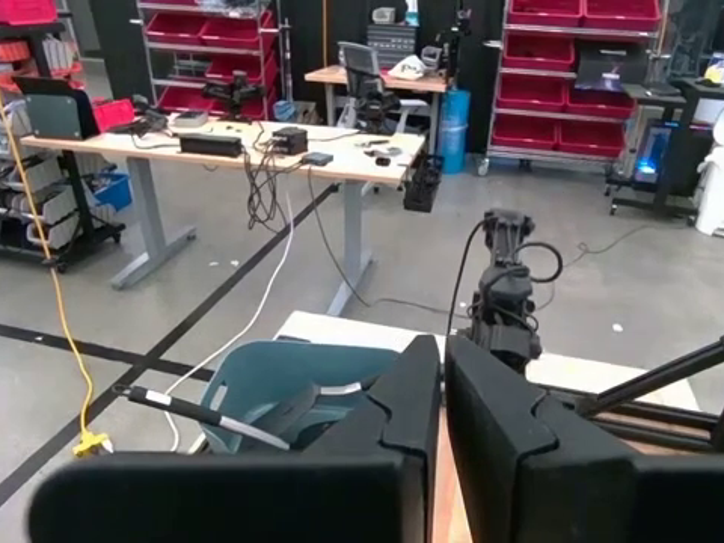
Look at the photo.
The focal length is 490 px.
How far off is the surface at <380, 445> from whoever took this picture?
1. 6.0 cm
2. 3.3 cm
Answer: 1
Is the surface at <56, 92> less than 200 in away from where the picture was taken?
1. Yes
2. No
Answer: 1
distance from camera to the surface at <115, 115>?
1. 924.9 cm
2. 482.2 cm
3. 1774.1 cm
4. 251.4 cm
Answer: 4
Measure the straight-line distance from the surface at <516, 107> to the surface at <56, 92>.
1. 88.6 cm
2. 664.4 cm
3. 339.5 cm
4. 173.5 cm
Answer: 3
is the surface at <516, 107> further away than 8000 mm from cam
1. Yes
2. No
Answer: 2
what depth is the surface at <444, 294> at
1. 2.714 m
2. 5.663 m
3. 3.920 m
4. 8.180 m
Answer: 1
